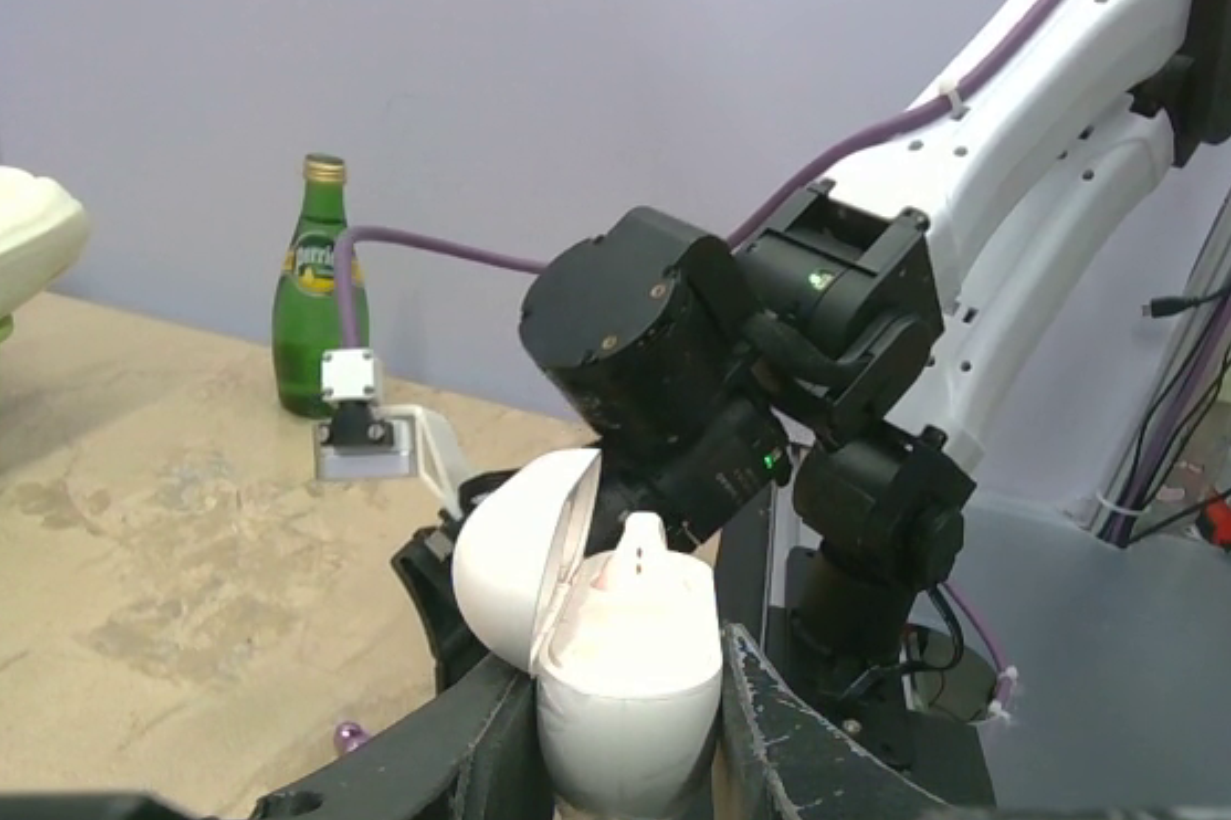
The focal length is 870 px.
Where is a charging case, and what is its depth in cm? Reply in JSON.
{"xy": [613, 631], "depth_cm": 11.2}
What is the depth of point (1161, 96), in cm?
40.3
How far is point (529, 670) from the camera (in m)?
0.11
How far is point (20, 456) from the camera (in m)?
0.53
